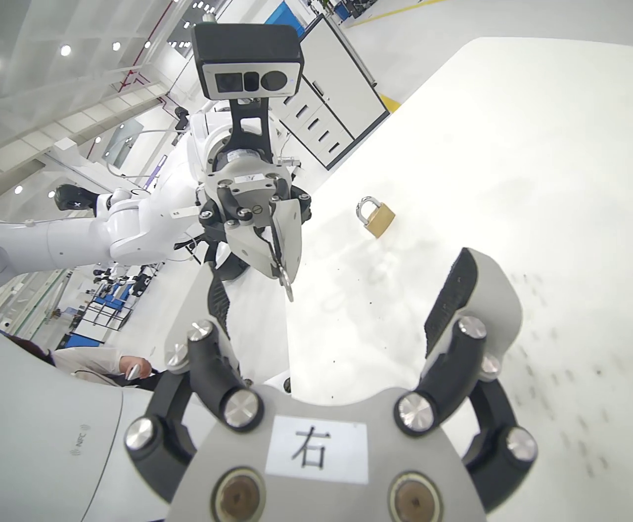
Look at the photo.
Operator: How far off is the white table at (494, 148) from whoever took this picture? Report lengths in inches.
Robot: 11.1 in.
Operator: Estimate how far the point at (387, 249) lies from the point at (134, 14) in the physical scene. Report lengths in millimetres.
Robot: 6500 mm.
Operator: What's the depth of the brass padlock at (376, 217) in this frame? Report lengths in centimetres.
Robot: 34.4 cm.
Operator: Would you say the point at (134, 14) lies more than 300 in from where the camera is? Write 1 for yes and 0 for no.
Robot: 0
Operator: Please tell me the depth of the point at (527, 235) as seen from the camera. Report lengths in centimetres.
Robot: 21.1 cm.
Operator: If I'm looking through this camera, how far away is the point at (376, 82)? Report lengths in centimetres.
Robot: 261.8 cm.
